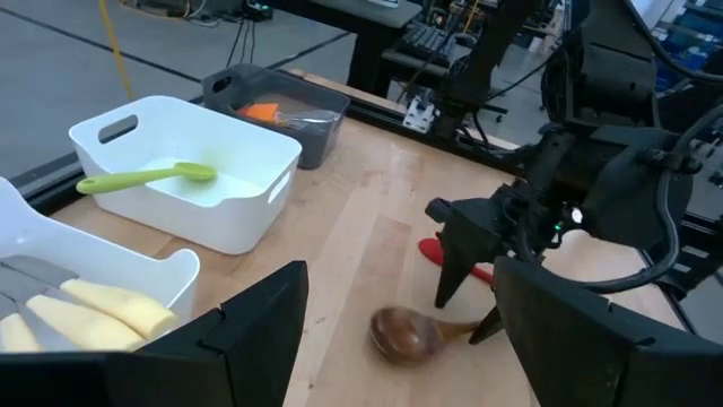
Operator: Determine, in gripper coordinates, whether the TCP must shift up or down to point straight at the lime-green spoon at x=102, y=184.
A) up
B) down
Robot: B
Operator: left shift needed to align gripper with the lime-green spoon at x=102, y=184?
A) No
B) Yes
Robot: B
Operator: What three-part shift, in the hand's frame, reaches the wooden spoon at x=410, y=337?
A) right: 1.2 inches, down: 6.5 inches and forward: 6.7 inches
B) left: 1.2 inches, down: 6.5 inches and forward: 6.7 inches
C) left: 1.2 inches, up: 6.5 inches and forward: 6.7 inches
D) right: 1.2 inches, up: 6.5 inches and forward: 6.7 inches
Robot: A
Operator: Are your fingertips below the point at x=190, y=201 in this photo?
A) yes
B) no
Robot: A
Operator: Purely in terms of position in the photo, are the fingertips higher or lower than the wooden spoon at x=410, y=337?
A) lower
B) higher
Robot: B
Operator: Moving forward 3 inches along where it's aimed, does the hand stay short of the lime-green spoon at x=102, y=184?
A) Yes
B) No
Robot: A
